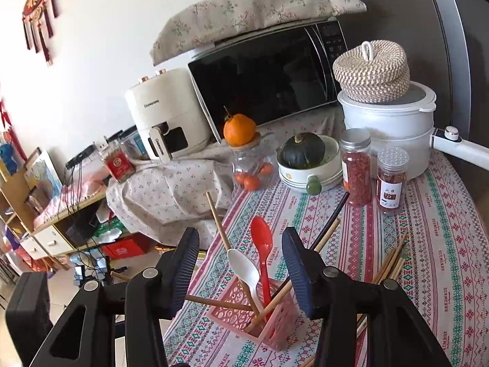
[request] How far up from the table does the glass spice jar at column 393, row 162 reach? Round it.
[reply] It's 12cm tall.
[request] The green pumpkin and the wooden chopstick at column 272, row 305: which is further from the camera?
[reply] The more distant is the green pumpkin.
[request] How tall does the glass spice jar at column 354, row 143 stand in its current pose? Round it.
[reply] It stands 14cm high.
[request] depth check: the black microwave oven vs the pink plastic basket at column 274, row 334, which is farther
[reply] Looks like the black microwave oven.
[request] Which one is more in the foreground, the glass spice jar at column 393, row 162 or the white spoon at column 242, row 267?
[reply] The white spoon is in front.
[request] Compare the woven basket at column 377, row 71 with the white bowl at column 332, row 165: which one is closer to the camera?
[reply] It looks like the woven basket is nearer.
